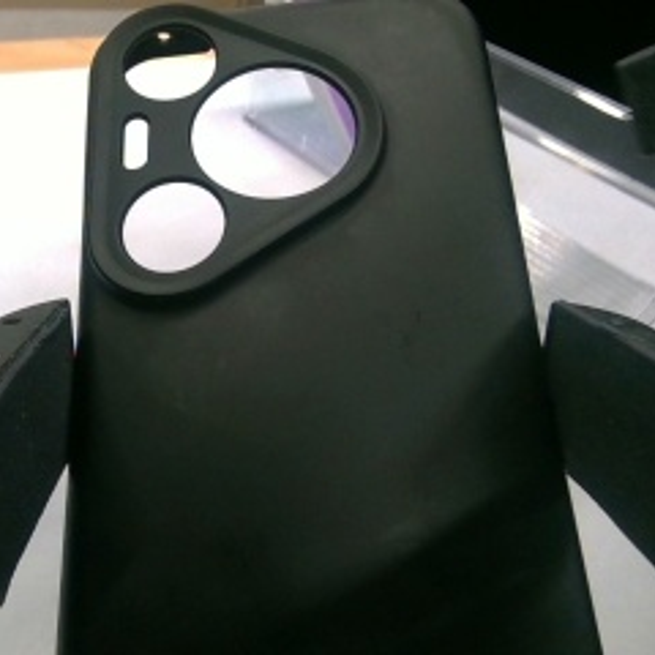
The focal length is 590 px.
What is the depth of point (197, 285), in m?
0.09
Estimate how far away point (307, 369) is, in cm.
8.6
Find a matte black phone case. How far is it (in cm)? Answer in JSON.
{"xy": [320, 508], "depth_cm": 8.2}
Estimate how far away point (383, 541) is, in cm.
8.0
